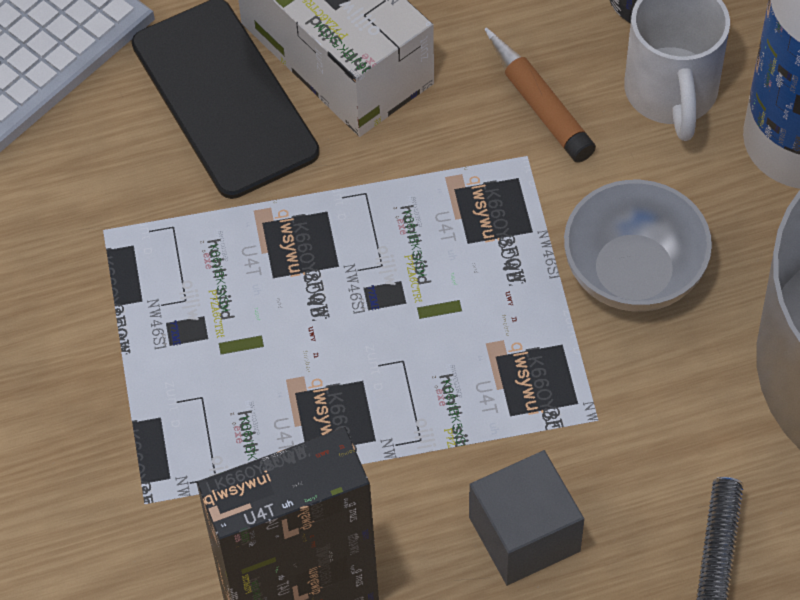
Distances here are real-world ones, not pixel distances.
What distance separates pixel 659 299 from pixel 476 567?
0.213 metres

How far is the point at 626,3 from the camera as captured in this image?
1585 millimetres

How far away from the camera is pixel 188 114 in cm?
156.4

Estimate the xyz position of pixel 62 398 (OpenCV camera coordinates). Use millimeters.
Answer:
(-221, 65, 1463)

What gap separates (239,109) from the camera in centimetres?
156.5

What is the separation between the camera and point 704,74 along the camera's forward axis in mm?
1517

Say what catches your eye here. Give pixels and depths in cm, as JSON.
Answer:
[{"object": "phone", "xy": [225, 98], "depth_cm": 157.0}, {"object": "bolt", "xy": [720, 539], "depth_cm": 137.4}]

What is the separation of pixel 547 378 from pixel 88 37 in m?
0.417

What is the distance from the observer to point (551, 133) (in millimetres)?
1559

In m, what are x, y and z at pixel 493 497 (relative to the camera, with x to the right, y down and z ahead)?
(0.057, 0.121, 1.363)

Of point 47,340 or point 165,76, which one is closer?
point 47,340

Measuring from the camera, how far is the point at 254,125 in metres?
1.558

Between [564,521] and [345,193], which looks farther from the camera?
[345,193]

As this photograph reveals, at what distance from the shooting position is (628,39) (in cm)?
159.9

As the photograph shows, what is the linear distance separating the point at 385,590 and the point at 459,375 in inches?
6.24

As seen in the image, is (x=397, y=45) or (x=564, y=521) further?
(x=397, y=45)

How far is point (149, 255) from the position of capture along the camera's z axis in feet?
4.974

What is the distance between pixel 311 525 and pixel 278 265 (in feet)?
0.981
